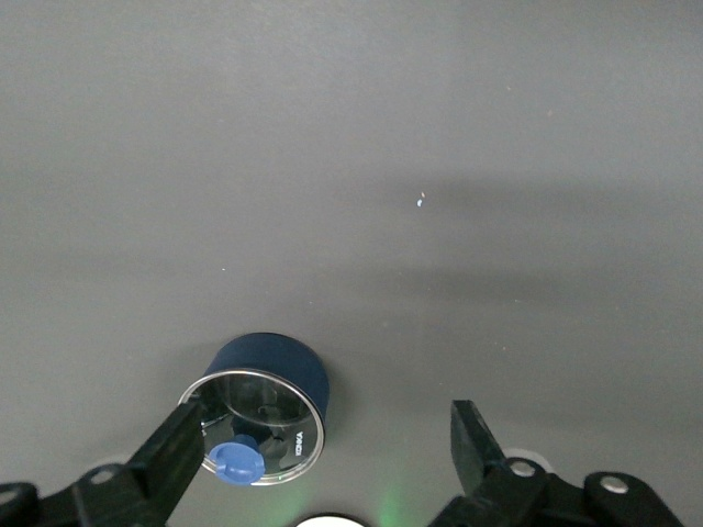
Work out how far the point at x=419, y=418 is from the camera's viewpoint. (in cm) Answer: About 56.5 centimetres.
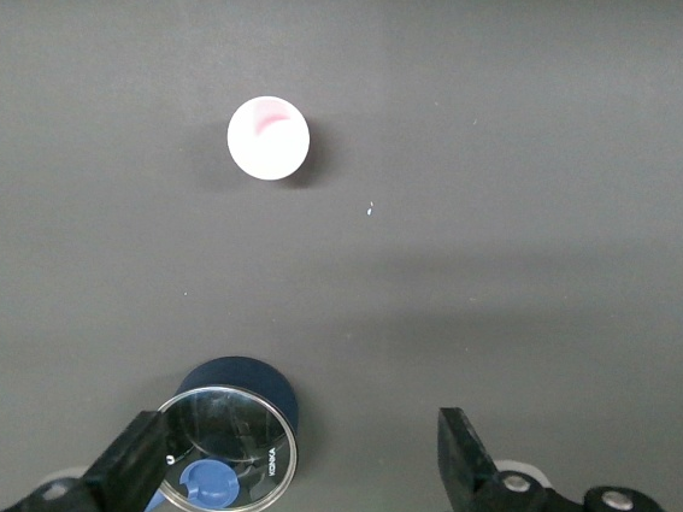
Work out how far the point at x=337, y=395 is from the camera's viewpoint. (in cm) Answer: About 58.9 centimetres.
